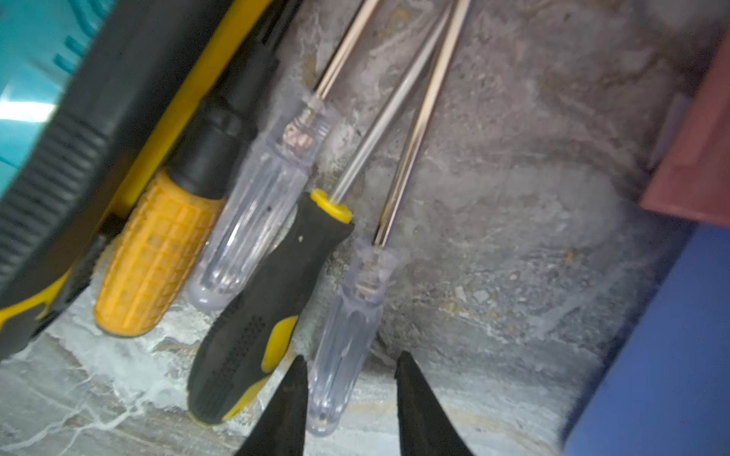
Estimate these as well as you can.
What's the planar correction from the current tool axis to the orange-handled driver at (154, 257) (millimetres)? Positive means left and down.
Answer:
(55, -46)
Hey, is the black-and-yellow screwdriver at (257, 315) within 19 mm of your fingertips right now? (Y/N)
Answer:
N
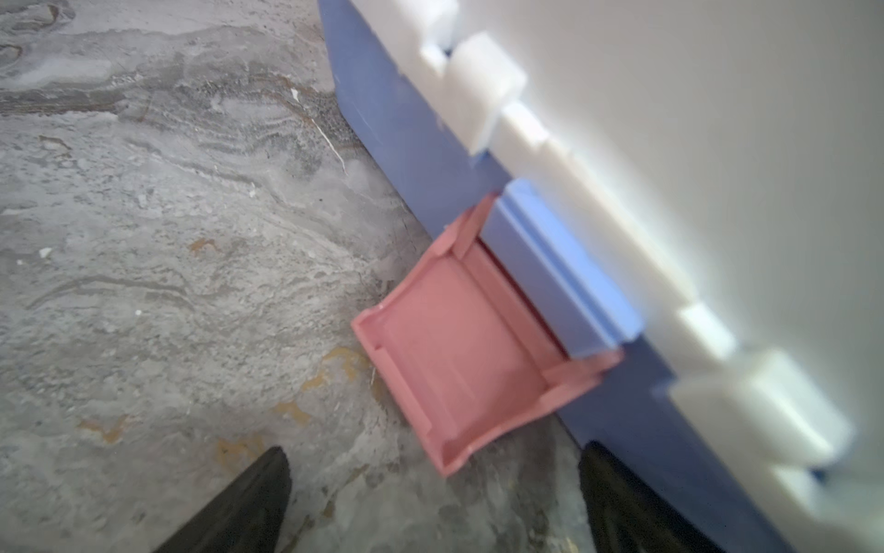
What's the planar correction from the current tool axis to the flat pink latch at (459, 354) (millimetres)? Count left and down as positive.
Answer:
(-8, -34)
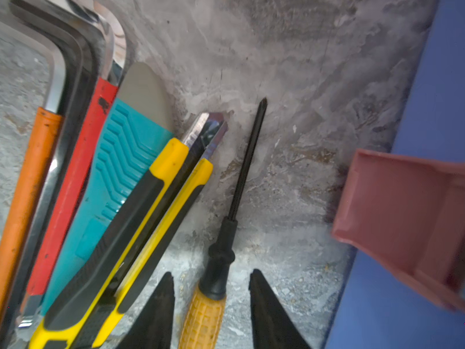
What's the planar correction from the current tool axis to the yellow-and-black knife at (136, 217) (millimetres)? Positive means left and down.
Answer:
(31, -31)
